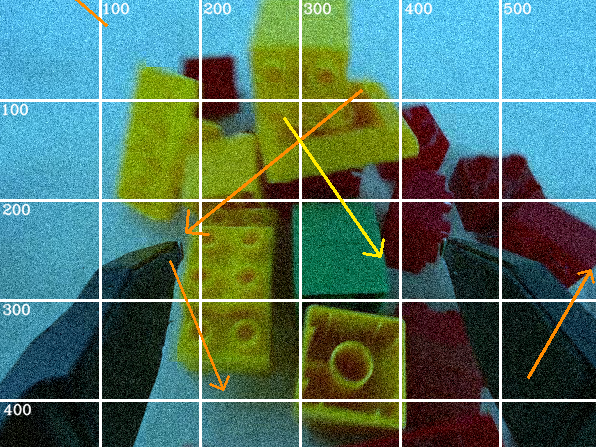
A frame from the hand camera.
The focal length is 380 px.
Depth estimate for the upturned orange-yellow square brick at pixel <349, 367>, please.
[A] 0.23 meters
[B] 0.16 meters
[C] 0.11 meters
C
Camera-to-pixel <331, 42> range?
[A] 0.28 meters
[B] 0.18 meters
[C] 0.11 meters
C
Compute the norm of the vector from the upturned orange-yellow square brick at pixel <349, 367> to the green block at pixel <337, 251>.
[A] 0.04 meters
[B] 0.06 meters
A
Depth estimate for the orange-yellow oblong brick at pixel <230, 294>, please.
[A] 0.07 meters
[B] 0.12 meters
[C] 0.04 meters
B
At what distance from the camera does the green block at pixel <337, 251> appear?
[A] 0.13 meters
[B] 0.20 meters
A
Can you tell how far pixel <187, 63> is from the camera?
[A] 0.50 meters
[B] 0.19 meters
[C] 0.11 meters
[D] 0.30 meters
B
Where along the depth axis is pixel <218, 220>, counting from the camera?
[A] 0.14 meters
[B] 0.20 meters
A
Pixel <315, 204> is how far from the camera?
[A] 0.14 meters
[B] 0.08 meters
A
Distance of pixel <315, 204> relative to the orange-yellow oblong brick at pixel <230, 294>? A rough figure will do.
0.05 meters.
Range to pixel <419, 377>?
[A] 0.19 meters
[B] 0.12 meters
B
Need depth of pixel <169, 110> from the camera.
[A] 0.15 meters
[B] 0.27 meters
A
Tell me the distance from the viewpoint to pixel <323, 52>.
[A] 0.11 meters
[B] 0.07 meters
A
